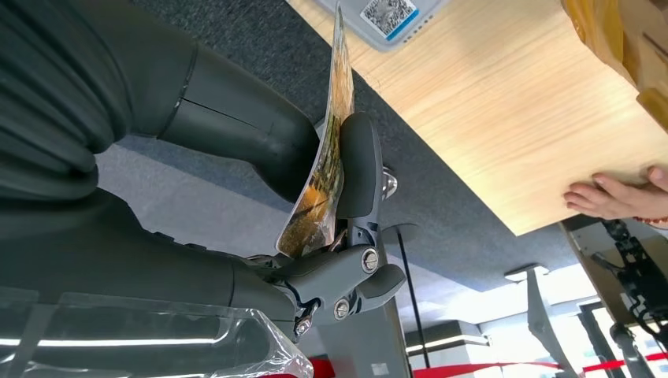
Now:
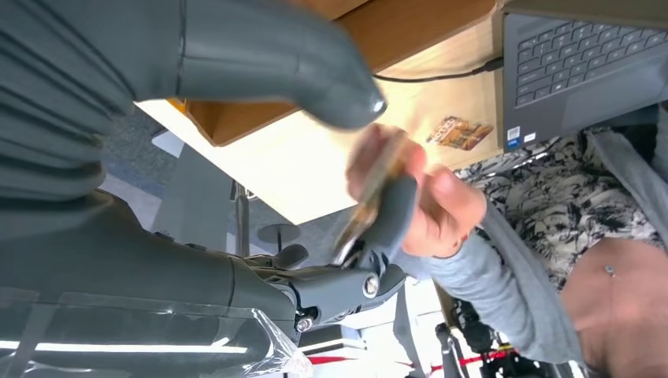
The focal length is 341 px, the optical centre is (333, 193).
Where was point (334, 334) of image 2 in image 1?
[451, 330]
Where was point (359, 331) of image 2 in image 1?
[478, 325]
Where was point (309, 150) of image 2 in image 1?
[589, 145]
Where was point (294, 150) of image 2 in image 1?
[568, 147]
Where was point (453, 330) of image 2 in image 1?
[635, 331]
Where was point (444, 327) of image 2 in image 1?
[621, 328]
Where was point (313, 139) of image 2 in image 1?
[603, 129]
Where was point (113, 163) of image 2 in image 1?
[245, 184]
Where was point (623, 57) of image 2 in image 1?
out of view
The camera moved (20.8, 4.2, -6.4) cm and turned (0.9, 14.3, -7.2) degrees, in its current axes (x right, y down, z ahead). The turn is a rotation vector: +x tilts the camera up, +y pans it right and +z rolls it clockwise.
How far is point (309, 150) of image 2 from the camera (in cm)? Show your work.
Match in image 1: (589, 145)
Lens distortion: small
Without the rotation = (589, 145) rotated by (-0.9, -14.3, 7.2) degrees = (478, 180)
Shift in x = 478 - 309 = 169 px
Pixels from centre = 478 - 333 = 145 px
Depth = (focal length * move right - pixels from centre * move ahead) / shift = (341 * 20.8 - 145 * (-6.4)) / 169 = (7092.8 - (-928)) / 169 = 8020.8 / 169 = 47.5 cm
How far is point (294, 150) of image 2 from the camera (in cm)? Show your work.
Match in image 1: (568, 147)
Lens distortion: small
Without the rotation = (568, 147) rotated by (-0.9, -14.3, 7.2) degrees = (462, 179)
Shift in x = 462 - 294 = 168 px
Pixels from centre = 462 - 333 = 129 px
Depth = (focal length * move right - pixels from centre * move ahead) / shift = (341 * 20.8 - 129 * (-6.4)) / 168 = (7092.8 - (-825.6)) / 168 = 7918.4 / 168 = 47.1 cm
